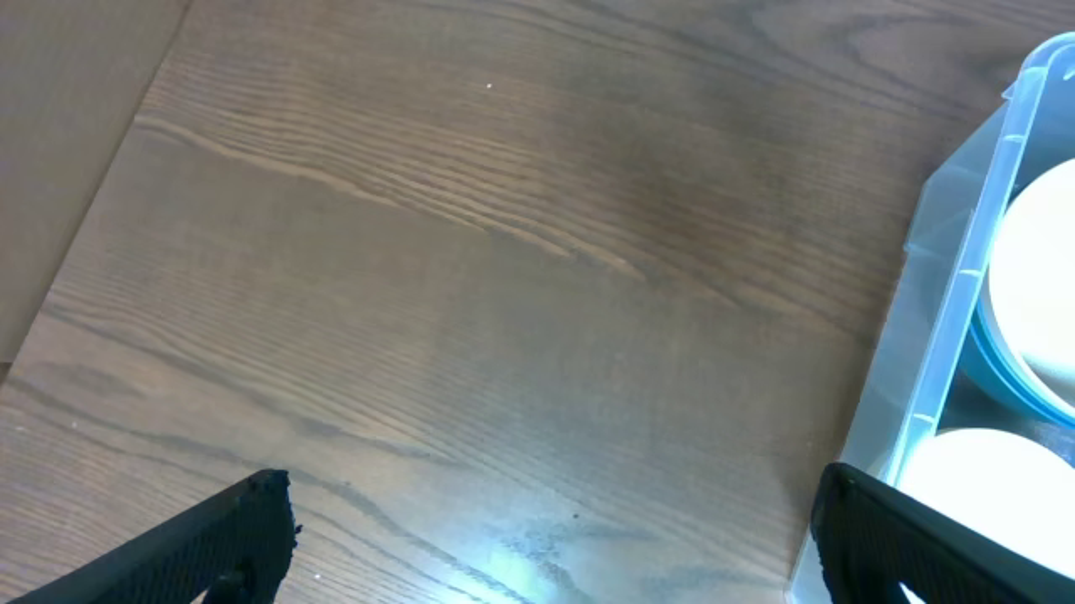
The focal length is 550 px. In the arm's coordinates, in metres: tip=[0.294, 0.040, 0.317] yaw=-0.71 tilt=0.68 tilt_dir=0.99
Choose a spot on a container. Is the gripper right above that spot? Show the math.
Container: at (1020, 143)
Where the gripper would land: (580, 441)
Offset right in the image ≈ 0.226 m
Offset up in the image ≈ 0.154 m
Image right, in the arm's axes = (cos(yaw), sin(yaw)) = (cos(-0.71), sin(-0.71)) = (0.758, -0.652)
Image up, in the arm's axes = (-sin(yaw), cos(yaw)) = (0.652, 0.758)
Move = offset right × image right + offset up × image up = 0.226 × (0.758, -0.652) + 0.154 × (0.652, 0.758) = (0.272, -0.031) m
Goal = tip + move = (0.294, 0.040) + (0.272, -0.031) = (0.566, 0.009) m
Length of the move = √(0.272² + (-0.031)²) = 0.274 m
Lined up (within 0.02 m)? 0.274 ≥ 0.02, so no
